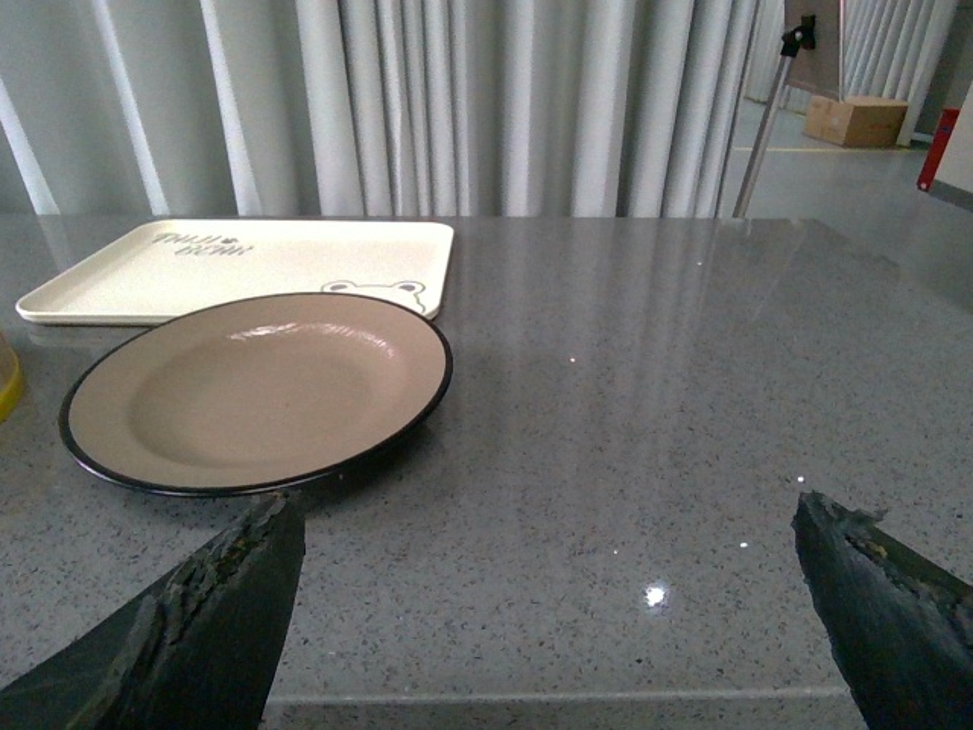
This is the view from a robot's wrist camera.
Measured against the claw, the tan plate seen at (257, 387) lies left.
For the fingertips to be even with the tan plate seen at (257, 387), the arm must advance 10.6 inches.
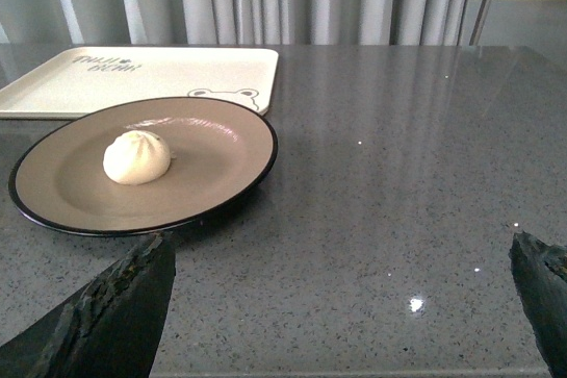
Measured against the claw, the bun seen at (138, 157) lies left.
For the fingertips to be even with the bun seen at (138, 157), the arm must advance 9.1 inches.
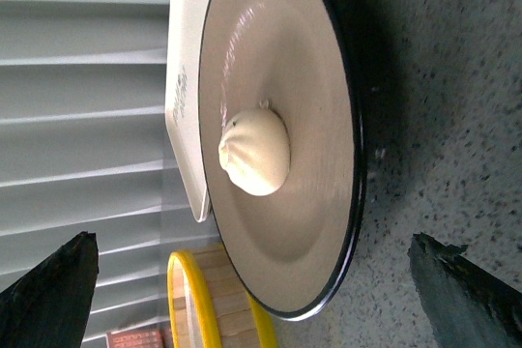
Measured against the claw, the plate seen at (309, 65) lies right.
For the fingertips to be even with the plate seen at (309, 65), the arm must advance 5.2 inches.
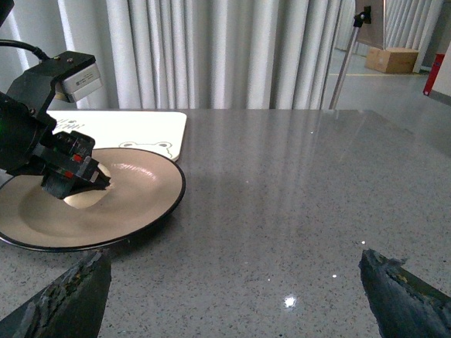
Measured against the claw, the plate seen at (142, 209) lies left.
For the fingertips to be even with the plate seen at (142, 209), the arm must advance 9.3 inches.
